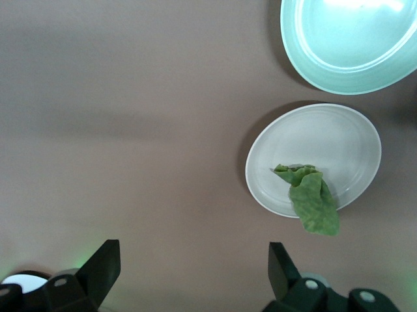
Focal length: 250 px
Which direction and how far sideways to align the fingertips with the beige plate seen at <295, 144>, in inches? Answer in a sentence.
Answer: Centering the tool tip on the beige plate seen at <295, 144> calls for a sideways translation of 5.4 inches to the right.
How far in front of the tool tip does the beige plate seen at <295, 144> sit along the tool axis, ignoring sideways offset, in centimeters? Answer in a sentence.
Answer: Moving straight along its axis, the tool tip reaches the level of the beige plate seen at <295, 144> after 22.6 centimeters.
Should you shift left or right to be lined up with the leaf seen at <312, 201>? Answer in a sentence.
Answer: Relative to my fingers, the leaf seen at <312, 201> is on my right.
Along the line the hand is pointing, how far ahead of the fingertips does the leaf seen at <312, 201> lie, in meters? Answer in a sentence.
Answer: The leaf seen at <312, 201> lies ahead of the gripper tips, along the gripper axis, by 0.235 meters.
